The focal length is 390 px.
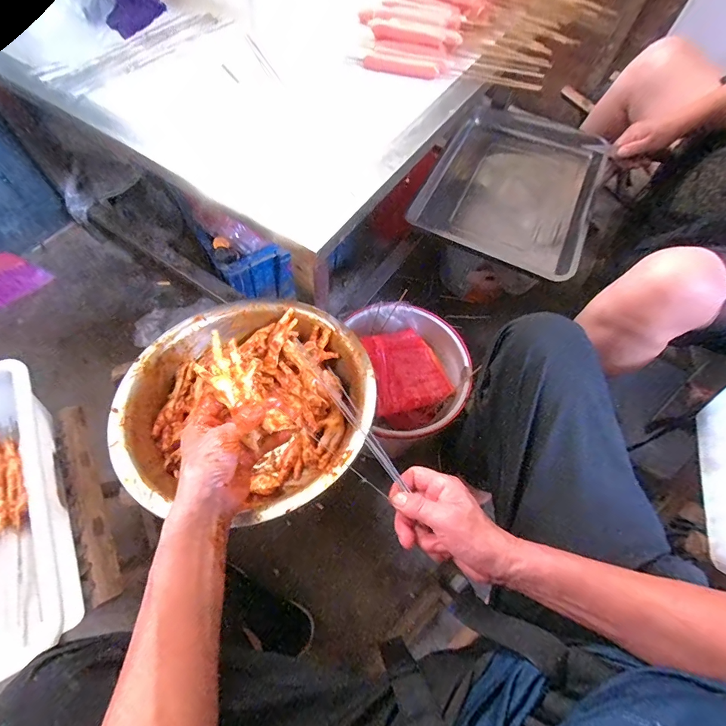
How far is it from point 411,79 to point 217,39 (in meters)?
0.312

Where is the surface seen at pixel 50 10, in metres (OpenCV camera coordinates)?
(-0.462, -0.519, 0.532)

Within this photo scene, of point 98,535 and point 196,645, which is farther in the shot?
point 98,535

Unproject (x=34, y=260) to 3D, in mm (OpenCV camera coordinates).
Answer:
(-856, -267, 957)

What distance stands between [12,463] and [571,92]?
143.2 centimetres

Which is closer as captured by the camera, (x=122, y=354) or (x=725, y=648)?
(x=725, y=648)

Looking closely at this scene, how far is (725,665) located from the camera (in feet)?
1.000

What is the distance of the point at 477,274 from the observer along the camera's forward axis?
932mm

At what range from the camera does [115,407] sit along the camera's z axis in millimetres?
458

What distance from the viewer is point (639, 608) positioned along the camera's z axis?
331 mm

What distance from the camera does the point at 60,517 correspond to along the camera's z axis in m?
0.497

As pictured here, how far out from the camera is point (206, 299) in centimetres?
80.0

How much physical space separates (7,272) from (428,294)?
1.031 m

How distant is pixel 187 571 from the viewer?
0.970 ft

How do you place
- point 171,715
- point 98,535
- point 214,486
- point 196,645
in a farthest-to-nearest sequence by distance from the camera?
point 98,535 → point 214,486 → point 196,645 → point 171,715

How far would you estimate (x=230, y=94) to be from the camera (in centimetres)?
54.6

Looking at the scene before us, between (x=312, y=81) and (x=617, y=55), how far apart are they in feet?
3.803

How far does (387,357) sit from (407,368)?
4.4 cm

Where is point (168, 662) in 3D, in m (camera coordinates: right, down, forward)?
(-0.131, 0.201, 0.260)

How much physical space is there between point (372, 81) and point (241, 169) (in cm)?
24.4

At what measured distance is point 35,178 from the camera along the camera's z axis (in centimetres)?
88.0

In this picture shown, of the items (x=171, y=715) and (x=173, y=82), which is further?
(x=173, y=82)

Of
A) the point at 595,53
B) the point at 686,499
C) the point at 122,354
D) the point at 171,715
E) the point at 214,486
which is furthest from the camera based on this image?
the point at 595,53
